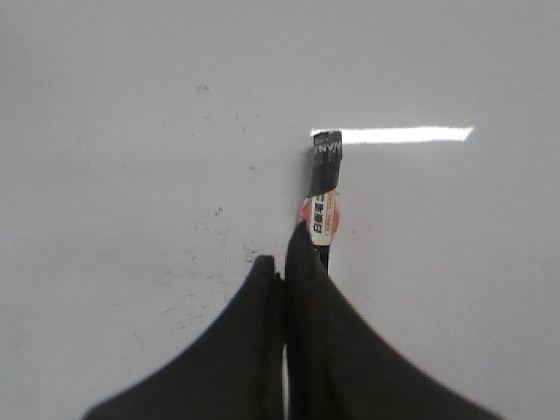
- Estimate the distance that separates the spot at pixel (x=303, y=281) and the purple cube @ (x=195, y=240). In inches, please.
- No purple cube in this image.
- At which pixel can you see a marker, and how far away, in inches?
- (x=322, y=201), 13.4 inches
